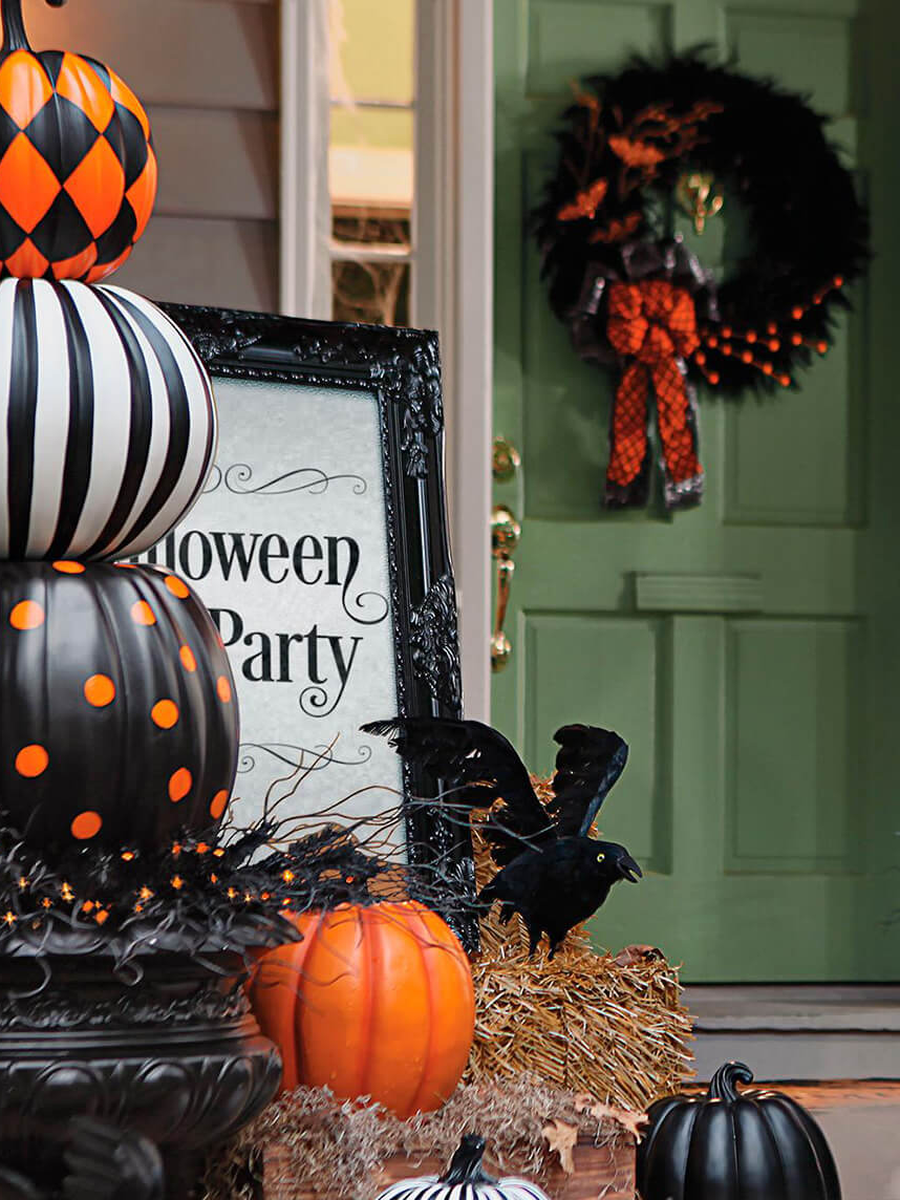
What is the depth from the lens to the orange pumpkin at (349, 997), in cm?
432.8
